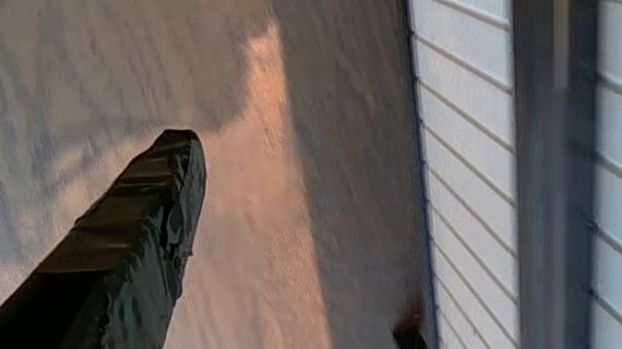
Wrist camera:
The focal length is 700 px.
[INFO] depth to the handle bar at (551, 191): 7.2 inches
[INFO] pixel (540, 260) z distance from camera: 7.6 inches
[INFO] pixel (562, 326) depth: 7.8 inches
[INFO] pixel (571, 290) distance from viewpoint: 7.6 inches
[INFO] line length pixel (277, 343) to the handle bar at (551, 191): 13.8 inches
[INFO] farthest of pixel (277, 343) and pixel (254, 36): Pixel (277, 343)
